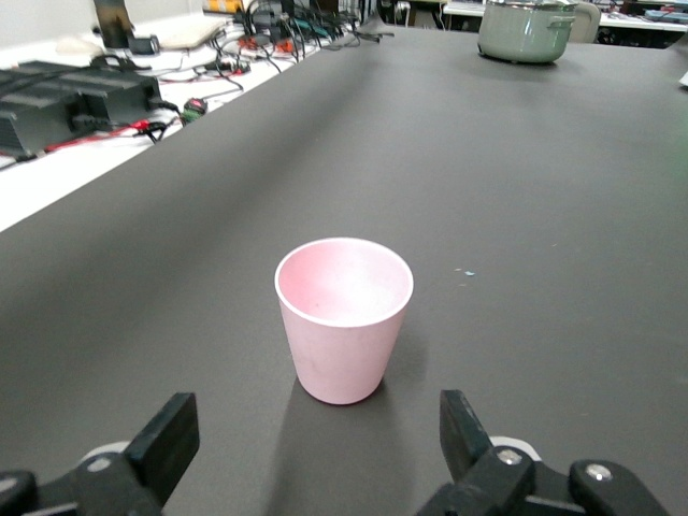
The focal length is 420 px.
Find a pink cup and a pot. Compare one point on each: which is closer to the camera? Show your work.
Pink cup: pixel (345, 289), depth: about 27.2 cm
Pot: pixel (521, 31), depth: about 109.8 cm
Comparison: 27.2 < 109.8
Closer to the camera: pink cup
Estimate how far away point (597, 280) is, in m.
0.372
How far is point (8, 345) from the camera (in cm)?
28.4
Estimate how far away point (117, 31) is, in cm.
107.2
